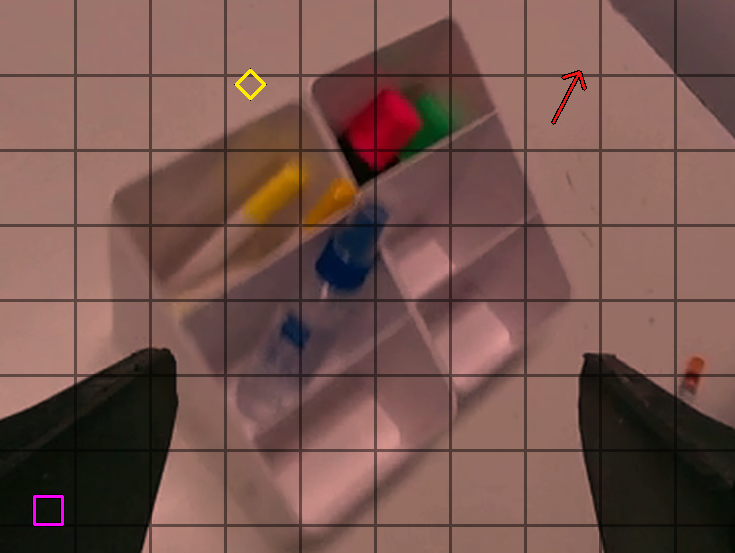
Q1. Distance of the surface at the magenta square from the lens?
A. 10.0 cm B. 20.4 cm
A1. A. 10.0 cm

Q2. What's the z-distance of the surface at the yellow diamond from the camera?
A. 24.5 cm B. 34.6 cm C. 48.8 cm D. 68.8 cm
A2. C. 48.8 cm

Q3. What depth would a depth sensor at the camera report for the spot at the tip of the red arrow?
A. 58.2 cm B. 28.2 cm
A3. A. 58.2 cm

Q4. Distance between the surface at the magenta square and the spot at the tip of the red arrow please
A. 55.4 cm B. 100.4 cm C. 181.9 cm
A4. A. 55.4 cm

